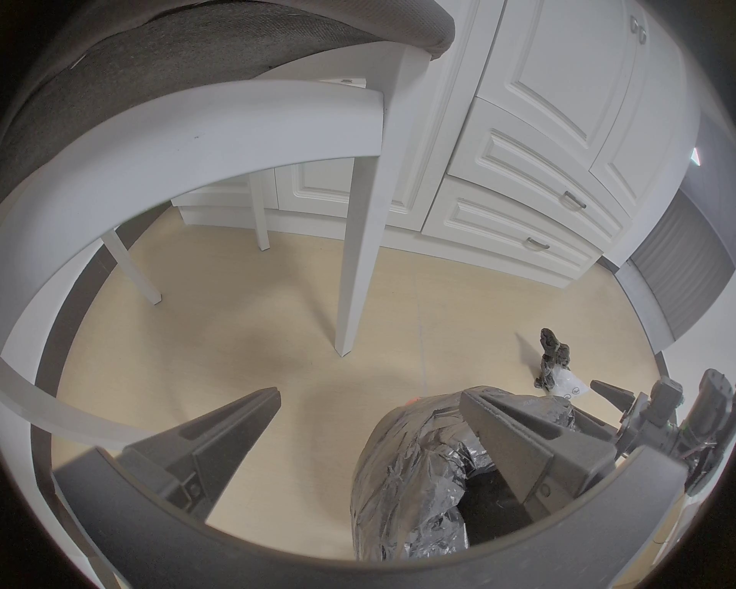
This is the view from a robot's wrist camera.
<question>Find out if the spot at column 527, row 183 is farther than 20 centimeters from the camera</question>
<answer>yes</answer>
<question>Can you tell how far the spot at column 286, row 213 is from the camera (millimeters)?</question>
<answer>516 millimeters</answer>
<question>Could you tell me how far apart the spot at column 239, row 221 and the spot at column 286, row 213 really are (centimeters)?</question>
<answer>17.6 centimeters</answer>
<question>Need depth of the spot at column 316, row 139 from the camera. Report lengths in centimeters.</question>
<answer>7.8 centimeters</answer>
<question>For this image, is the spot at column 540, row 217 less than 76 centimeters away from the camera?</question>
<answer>yes</answer>
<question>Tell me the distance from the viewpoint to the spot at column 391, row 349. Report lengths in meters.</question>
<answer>0.410 meters</answer>
